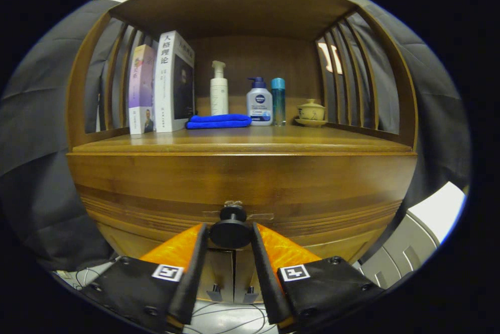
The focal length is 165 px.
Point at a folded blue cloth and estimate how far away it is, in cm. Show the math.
Location: (219, 119)
Edges: (187, 123), (251, 120)
Span in the image = √((251 - 187)² + (123 - 120)²) = 64 px
Physical span ≈ 13.6 cm
Depth = focal length · physical span / span in the image = 165 · 13.6 / 64 = 35.1 cm
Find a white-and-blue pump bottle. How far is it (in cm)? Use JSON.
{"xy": [259, 102], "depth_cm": 36.0}
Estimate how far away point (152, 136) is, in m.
0.247
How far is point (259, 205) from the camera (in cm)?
16.4
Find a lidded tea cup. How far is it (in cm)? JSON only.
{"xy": [311, 112], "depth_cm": 36.9}
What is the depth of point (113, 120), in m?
0.279
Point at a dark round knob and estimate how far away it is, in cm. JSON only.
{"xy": [230, 231], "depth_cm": 12.6}
